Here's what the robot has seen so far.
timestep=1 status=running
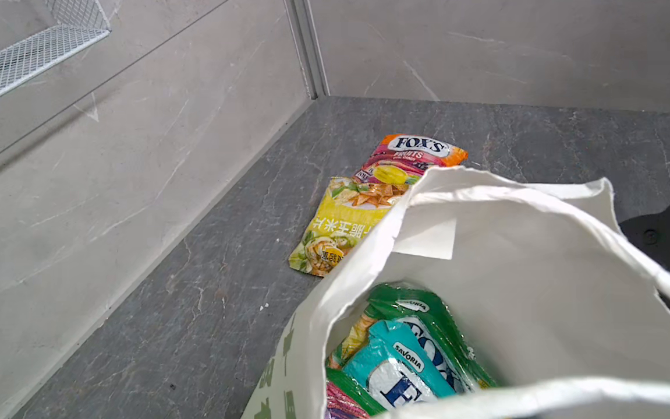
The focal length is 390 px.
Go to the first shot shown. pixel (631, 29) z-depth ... 59.3 cm
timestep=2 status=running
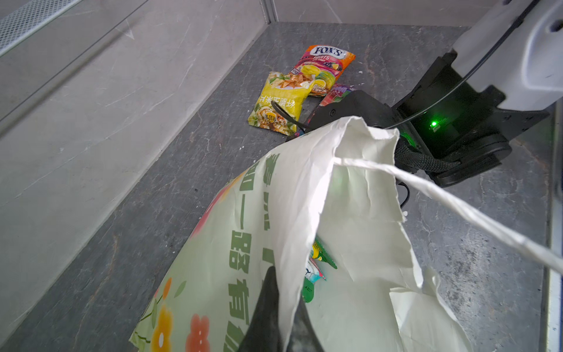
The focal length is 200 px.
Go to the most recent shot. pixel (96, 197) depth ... 45.7 cm
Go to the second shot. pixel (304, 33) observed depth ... 61.7 cm
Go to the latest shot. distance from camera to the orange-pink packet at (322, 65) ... 46.6 cm
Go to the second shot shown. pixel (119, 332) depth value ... 33.3 cm
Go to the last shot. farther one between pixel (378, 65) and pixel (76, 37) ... Pixel (378, 65)
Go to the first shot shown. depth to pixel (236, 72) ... 69.7 cm
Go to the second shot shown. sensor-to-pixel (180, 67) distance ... 52.8 cm
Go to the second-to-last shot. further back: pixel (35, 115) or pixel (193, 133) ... Pixel (193, 133)
